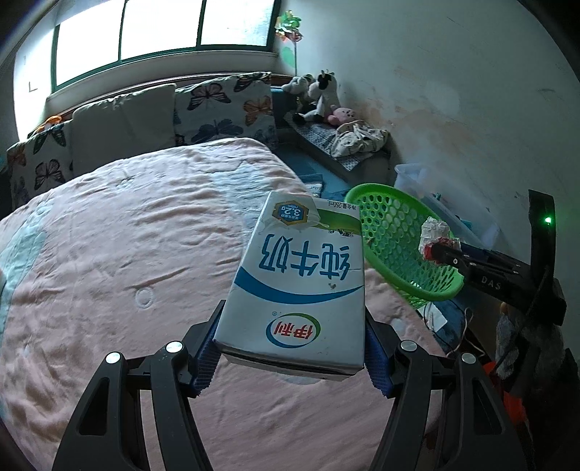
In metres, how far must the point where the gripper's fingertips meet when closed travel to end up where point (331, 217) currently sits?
0.06

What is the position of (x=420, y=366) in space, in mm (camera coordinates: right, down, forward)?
(47, 43, 61)

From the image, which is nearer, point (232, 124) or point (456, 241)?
point (456, 241)

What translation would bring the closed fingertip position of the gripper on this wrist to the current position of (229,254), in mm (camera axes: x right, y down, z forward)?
(-73, -25, 139)

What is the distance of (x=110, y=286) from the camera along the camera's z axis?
0.666ft

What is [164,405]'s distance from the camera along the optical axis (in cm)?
4.5

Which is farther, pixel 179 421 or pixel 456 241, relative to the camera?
pixel 456 241

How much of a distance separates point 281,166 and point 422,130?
81.7 cm

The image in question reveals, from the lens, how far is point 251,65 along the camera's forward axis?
1437mm

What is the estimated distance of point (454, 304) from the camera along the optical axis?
2.023 ft

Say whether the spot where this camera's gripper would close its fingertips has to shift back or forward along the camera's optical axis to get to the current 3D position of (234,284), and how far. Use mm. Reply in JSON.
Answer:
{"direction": "back", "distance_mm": 31}

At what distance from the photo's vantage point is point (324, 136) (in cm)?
108.7

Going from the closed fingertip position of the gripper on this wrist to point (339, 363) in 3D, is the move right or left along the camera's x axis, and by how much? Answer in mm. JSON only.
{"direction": "right", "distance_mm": 20}

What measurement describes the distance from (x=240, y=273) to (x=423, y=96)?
1.12 m

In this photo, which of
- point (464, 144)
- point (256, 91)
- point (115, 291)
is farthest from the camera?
point (256, 91)

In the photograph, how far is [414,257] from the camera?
0.47 metres

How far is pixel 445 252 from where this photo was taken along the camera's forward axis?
201mm

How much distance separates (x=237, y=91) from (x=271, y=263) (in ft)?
3.91

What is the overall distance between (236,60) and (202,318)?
2031 mm

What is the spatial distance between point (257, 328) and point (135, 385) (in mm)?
58

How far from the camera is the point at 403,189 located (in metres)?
0.70

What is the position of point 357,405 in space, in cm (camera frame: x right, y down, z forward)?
(6.5, 15.1, 16.4)

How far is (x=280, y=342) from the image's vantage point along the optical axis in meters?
0.08

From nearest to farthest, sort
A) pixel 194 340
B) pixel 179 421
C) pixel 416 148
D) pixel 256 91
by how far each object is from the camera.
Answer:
1. pixel 179 421
2. pixel 194 340
3. pixel 416 148
4. pixel 256 91

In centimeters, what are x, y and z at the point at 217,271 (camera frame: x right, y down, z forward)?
(-8.3, 3.0, 24.9)

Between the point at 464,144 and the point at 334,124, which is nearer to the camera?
the point at 464,144

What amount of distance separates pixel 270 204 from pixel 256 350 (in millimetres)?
88
